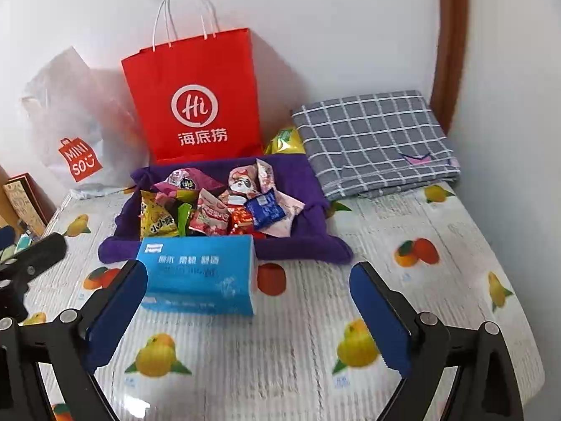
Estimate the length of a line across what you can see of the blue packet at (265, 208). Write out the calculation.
True size ≈ 4.2 cm
Edges: (252, 215), (278, 203)
Apparent size = √((278 - 252)² + (215 - 203)²) = 29 px
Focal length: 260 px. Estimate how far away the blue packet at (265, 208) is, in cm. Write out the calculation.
Distance = focal length · true size / apparent size = 260 · 4.2 / 29 = 37.7 cm
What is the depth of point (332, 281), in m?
0.315
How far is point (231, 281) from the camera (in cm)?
27.2
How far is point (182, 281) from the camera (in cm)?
27.8
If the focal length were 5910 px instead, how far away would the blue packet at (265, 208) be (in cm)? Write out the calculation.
Distance = focal length · true size / apparent size = 5910 · 4.2 / 29 = 855.9 cm
